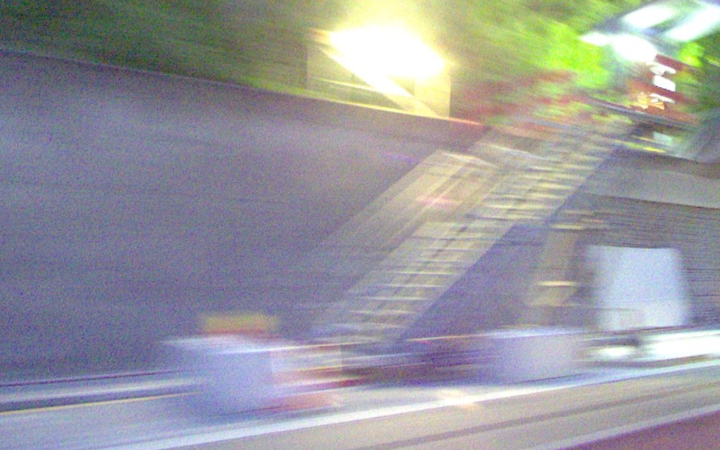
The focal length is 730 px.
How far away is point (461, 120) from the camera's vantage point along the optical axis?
42.3 ft

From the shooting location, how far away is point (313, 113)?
1128cm

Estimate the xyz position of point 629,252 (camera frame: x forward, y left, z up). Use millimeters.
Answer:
(16477, -6255, -601)

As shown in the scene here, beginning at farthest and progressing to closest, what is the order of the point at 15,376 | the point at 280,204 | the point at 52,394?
the point at 280,204 → the point at 15,376 → the point at 52,394

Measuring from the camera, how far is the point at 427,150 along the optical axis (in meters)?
12.8

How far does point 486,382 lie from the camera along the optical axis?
9.12 meters

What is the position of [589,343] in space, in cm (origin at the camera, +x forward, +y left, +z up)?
(1159, -376, -185)

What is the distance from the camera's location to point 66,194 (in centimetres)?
951

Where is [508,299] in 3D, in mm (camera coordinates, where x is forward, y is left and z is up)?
(13984, -2918, -1395)

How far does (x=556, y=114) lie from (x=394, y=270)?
4.64 meters

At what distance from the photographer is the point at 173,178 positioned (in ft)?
33.8

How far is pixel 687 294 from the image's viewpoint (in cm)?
1782

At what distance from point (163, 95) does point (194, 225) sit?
1.78 meters

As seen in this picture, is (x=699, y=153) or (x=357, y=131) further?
(x=699, y=153)

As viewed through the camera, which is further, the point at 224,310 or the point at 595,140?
the point at 595,140

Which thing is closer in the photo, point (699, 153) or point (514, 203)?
point (514, 203)

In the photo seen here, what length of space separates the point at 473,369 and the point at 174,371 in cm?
414

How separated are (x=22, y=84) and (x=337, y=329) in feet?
18.0

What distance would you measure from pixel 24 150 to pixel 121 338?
2.51 metres

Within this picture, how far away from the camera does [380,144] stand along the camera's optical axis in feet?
39.8

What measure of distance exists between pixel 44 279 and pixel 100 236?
2.82 ft

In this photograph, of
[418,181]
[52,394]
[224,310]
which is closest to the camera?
[52,394]

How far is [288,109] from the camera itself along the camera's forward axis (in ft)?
36.2
